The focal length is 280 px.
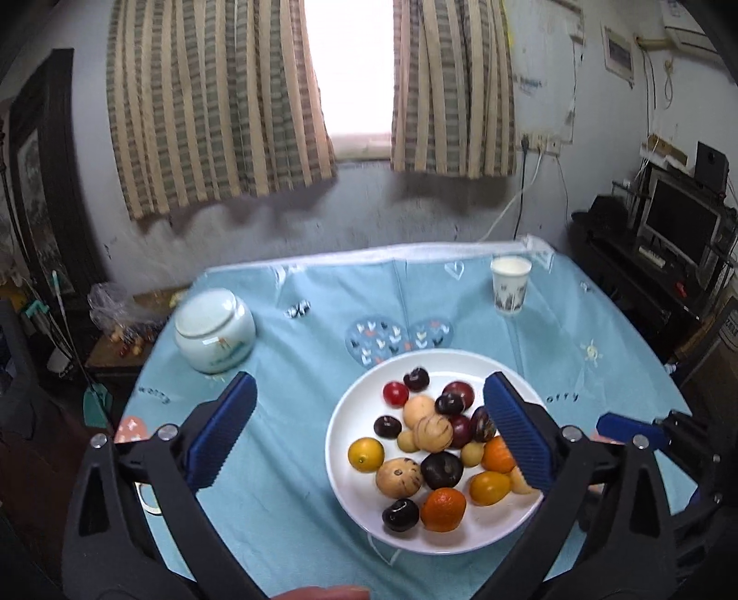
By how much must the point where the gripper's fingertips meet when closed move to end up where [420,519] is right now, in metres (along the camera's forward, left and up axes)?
(0.079, -0.051, -0.186)

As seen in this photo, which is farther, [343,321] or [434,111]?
[434,111]

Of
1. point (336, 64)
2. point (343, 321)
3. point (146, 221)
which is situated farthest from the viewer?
point (146, 221)

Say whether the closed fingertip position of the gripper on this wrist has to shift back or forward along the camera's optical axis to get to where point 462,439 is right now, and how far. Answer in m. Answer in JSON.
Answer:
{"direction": "forward", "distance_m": 0.125}

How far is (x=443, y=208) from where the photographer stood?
1.058 m

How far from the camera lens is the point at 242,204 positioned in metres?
0.967

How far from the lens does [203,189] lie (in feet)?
2.853

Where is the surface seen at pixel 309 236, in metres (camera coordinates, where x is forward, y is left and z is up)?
(1.078, 0.232, 0.221)

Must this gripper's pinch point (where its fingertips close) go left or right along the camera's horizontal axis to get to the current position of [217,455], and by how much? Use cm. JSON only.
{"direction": "left", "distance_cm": 4.9}

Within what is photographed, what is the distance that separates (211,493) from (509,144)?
114.4 cm

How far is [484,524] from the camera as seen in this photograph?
0.631 ft

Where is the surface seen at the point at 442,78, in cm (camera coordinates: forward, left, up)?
(64.6, -21.8, 63.8)

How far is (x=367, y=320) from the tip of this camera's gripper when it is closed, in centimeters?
33.4

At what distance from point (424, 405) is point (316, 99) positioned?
890 millimetres

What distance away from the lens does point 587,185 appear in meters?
0.983

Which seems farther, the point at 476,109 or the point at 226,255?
the point at 226,255

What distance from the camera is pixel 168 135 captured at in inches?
27.95

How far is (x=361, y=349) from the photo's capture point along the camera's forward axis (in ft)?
1.359

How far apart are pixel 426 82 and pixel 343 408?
2.921 feet

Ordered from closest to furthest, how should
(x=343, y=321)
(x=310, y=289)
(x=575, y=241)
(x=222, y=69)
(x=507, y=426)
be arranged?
(x=507, y=426), (x=343, y=321), (x=310, y=289), (x=222, y=69), (x=575, y=241)

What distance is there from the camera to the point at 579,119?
0.812 m

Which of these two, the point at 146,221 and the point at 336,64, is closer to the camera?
the point at 336,64

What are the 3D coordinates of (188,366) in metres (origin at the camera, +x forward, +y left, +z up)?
(0.384, 0.294, -0.120)

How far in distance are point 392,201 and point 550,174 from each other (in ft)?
2.363

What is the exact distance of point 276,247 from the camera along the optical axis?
108.7 centimetres

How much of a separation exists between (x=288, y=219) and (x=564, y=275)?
93.0 centimetres

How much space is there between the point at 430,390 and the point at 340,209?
839 millimetres
